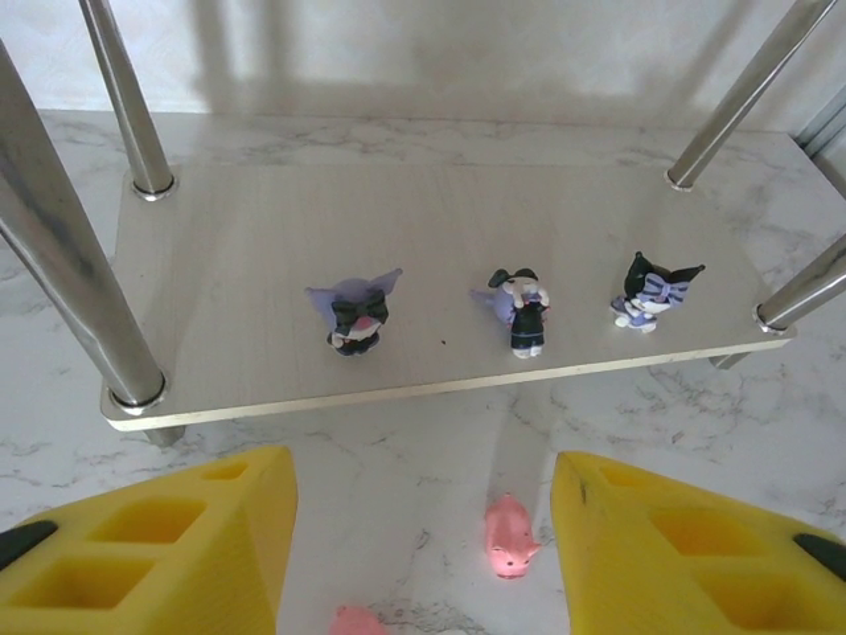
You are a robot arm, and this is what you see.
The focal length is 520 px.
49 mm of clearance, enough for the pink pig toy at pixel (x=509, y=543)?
Yes.
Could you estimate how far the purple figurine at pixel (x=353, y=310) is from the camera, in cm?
28 cm.
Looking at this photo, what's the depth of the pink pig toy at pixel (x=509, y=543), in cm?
32 cm.
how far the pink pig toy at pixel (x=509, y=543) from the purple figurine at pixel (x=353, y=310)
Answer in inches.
7 in.
